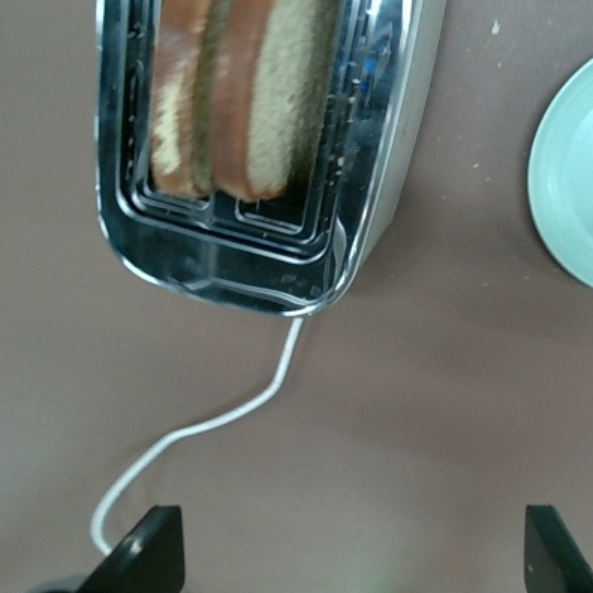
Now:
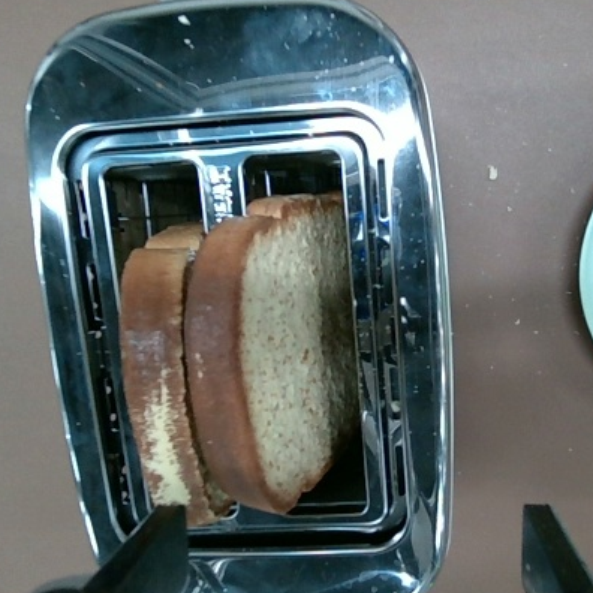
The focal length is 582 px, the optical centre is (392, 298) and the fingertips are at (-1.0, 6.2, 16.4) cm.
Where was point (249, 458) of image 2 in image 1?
[241, 146]
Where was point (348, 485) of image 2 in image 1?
[292, 212]
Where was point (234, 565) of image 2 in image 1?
[196, 242]
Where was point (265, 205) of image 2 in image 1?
out of view
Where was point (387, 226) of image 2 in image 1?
[370, 18]
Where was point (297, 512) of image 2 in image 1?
[251, 219]
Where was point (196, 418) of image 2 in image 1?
[210, 106]
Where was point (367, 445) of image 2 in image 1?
[312, 183]
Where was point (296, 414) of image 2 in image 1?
[275, 136]
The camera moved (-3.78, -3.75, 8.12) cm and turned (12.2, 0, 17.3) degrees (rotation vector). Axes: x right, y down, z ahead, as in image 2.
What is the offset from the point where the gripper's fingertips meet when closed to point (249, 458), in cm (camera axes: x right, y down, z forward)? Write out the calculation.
In image 1: (241, 146)
Lens distortion: small
Corrected for the turn = (241, 146) rotated by (-12.2, 0, -17.3) degrees = (225, 321)
Shift in y = 321 - 458 = -137 px
Pixels from centre = 321 - 298 = 23 px
Depth = (focal length · move down - pixels from centre · move ahead) / shift = (582 · (-3.75) - 23 · 8.12) / (-137) = (-2182.5 - 186.76) / (-137) = -2369.26 / (-137) = 17.3 cm
Right of the camera = (x - centre x) · depth / focal length = (249 - 392) · 17.3 / 582 = -4.3 cm
Down from the camera = (y - centre y) · depth / focal length = (458 - 298) · 17.3 / 582 = 4.8 cm
Offset = (right, down, depth) - fingertips = (-4.3, 4.8, 17.3) - (-1.0, 6.2, 16.4) = (-3.3, -1.4, 0.9) cm
Between the fingers? maybe
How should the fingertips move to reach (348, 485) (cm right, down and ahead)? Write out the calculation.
In image 1: (292, 212)
Lens distortion: small
Corrected for the turn = (292, 212) rotated by (-12.2, 0, -17.3) degrees = (290, 368)
Shift in y = 368 - 485 = -117 px
Pixels from centre = 368 - 298 = 70 px
Depth = (focal length · move down - pixels from centre · move ahead) / shift = (582 · (-3.75) - 70 · 8.12) / (-117) = (-2182.5 - 568.4) / (-117) = -2750.9 / (-117) = 23.5 cm
Right of the camera = (x - centre x) · depth / focal length = (348 - 392) · 23.5 / 582 = -1.8 cm
Down from the camera = (y - centre y) · depth / focal length = (485 - 298) · 23.5 / 582 = 7.6 cm
Offset = (right, down, depth) - fingertips = (-1.8, 7.6, 23.5) - (-1.0, 6.2, 16.4) = (-0.8, 1.4, 7.1) cm
Between the fingers? no
